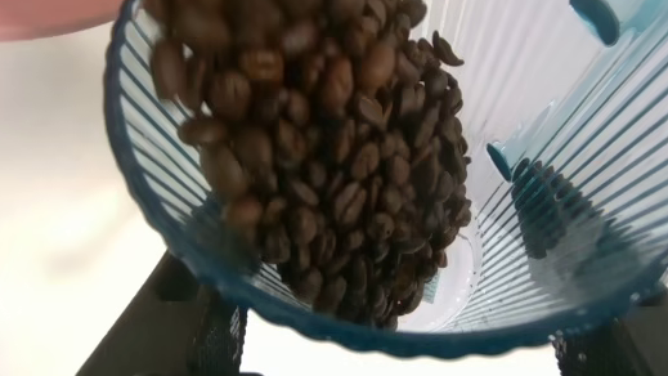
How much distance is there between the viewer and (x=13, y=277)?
0.632ft

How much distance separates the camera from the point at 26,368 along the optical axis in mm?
230

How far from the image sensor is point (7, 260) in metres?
0.185

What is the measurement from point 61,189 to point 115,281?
8.7 cm

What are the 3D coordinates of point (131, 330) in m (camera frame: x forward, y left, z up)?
(0.075, 0.035, -0.025)

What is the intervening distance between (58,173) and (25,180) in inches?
0.53

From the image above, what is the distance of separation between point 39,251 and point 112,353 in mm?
159

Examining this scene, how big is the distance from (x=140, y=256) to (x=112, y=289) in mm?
24

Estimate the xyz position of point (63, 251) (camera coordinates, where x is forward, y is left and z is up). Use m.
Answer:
(0.210, 0.131, -0.031)

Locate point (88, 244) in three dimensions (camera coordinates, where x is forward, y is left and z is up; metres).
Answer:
(0.222, 0.127, -0.029)

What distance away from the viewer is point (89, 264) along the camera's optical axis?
0.759 feet

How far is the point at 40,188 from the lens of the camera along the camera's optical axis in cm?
18.1

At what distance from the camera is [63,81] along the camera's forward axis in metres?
0.165

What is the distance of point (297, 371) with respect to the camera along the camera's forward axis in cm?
50.2

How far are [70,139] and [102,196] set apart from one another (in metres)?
0.041

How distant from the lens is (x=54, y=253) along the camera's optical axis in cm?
20.6

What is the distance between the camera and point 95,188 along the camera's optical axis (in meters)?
0.207
